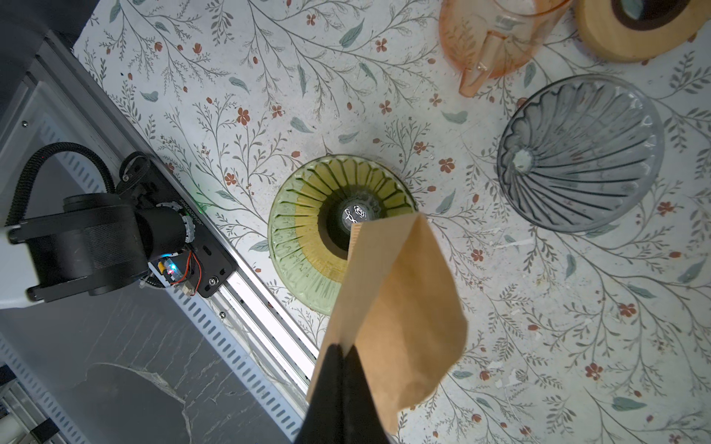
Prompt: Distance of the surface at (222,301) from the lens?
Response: 35.9 cm

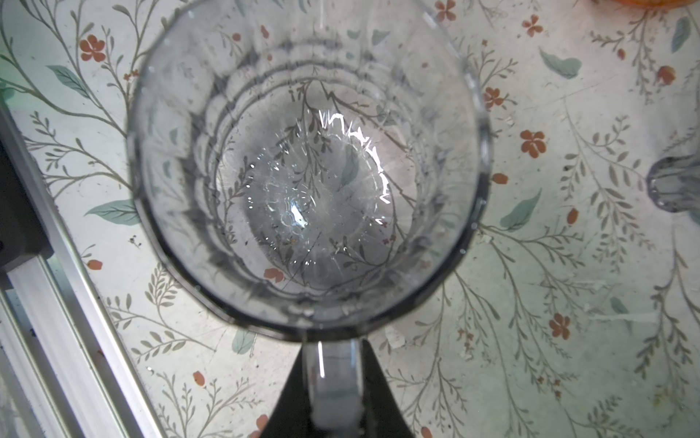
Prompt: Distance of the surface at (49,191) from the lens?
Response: 14.7 cm

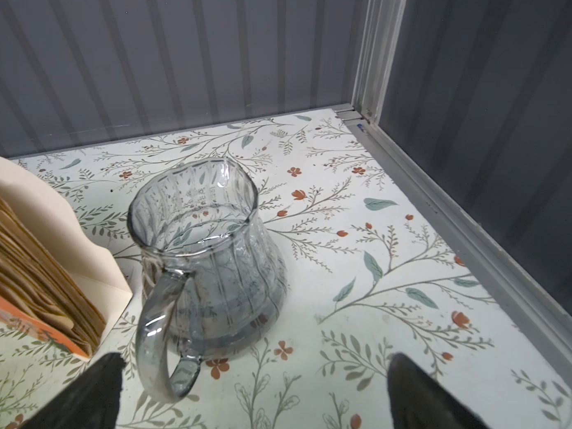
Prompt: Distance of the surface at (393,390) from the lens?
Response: 9.8 cm

